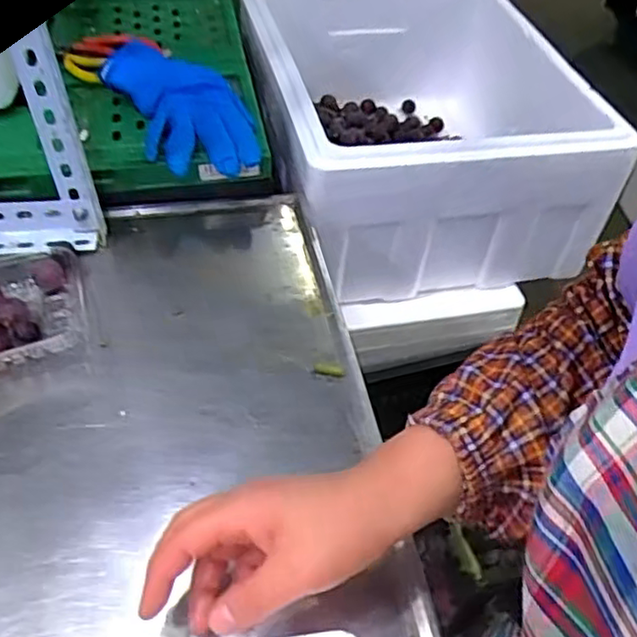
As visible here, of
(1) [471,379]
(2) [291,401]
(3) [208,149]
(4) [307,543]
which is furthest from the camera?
(3) [208,149]

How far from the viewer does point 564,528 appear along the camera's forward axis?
0.697ft

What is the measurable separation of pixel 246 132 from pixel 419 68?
443mm

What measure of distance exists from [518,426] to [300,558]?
0.135 metres

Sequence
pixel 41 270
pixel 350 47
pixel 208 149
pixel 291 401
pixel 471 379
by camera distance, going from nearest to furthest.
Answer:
1. pixel 471 379
2. pixel 291 401
3. pixel 41 270
4. pixel 208 149
5. pixel 350 47

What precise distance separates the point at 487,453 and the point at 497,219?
0.423 metres

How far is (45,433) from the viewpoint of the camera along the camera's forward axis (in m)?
0.480

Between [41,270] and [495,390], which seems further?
[41,270]

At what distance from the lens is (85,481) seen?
45.6 centimetres

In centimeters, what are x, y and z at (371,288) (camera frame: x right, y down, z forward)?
(6.1, -3.5, 76.7)

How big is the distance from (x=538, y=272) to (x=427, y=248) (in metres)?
0.167

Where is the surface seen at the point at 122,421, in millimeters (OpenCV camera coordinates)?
(-145, 76, 487)

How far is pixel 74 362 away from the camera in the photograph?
517mm

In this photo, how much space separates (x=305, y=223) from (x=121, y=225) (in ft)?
0.577

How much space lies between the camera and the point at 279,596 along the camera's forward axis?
32.6 centimetres

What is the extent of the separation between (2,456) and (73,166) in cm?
25.2

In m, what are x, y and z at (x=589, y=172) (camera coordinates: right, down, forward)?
(0.286, -0.154, 0.697)

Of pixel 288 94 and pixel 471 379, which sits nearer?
pixel 471 379

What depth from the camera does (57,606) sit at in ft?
1.306

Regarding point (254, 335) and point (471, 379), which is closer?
point (471, 379)

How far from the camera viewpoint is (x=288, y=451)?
47.7 cm

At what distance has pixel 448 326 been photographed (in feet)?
2.624

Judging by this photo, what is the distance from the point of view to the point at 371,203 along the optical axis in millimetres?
660
